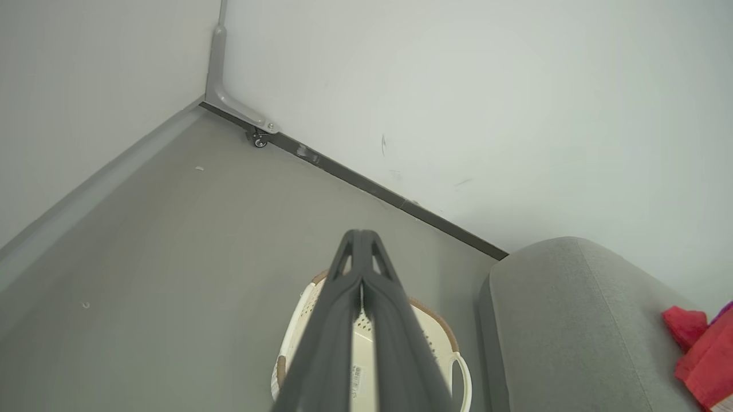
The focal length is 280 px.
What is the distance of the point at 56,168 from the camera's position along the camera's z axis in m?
0.42

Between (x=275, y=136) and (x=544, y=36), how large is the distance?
0.74 m

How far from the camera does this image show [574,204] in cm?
84.1

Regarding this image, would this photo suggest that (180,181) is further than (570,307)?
Yes

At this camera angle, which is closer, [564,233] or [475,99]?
[475,99]

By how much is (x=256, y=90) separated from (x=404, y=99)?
417mm

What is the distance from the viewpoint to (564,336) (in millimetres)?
499

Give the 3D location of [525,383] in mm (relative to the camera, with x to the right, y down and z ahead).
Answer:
(303, 347, 516)

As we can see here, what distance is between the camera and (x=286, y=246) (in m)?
0.67

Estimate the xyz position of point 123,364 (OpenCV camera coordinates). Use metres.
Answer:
(-0.368, 0.251, 0.411)

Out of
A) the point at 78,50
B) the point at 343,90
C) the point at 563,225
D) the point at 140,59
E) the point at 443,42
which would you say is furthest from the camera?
the point at 563,225

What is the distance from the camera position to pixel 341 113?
0.79 meters

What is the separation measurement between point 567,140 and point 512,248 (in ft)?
1.40

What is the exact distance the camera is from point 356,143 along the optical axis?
84.6 centimetres

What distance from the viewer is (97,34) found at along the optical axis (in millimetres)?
381

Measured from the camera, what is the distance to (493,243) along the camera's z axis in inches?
39.44

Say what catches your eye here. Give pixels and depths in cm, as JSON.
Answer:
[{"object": "basket", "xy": [444, 328], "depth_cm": 52.1}]

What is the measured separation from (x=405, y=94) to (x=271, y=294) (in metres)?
0.57
